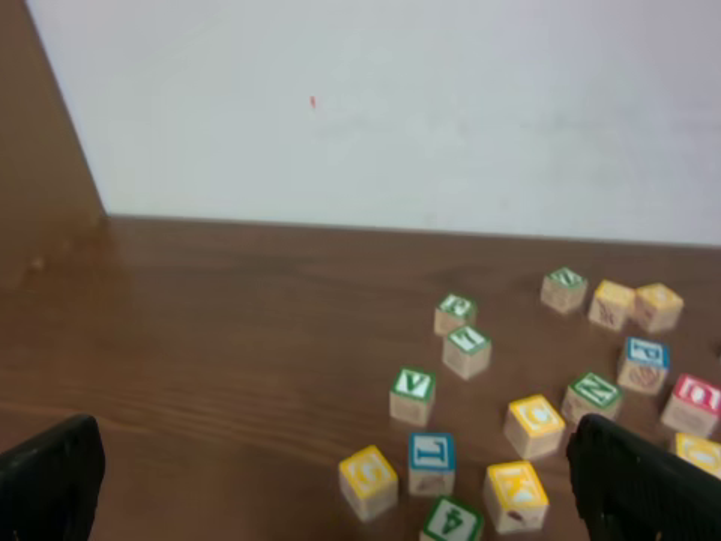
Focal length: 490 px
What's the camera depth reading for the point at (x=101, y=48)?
0.584m

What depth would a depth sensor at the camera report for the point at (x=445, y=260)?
0.585m

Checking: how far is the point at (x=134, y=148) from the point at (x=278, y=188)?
0.211m

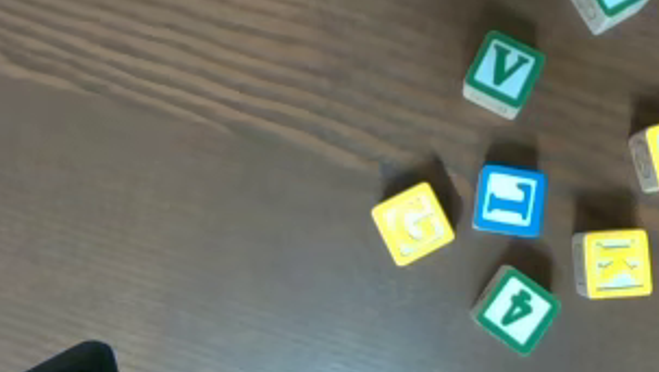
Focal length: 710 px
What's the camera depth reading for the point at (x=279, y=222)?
0.369m

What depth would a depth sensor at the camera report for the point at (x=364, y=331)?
0.359m

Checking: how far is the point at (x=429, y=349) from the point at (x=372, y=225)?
0.067m

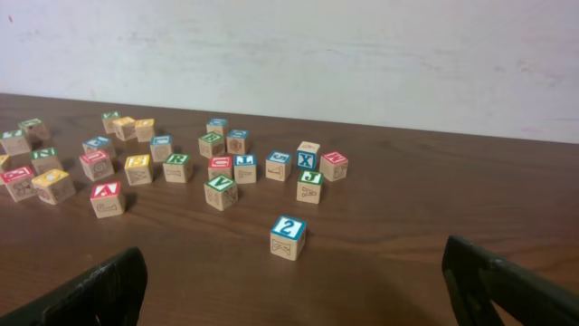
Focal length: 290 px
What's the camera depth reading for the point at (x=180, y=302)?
0.261m

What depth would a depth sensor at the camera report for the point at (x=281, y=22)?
0.537m

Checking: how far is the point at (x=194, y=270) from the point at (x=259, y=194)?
0.136m

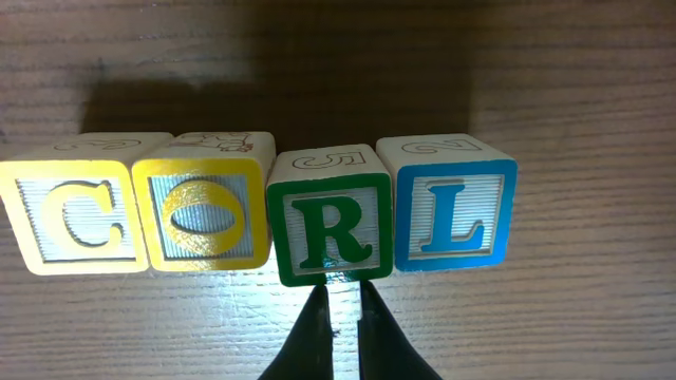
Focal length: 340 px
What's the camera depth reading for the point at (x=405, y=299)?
0.131m

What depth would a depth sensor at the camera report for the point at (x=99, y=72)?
0.097m

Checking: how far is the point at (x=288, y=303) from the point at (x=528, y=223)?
0.093m

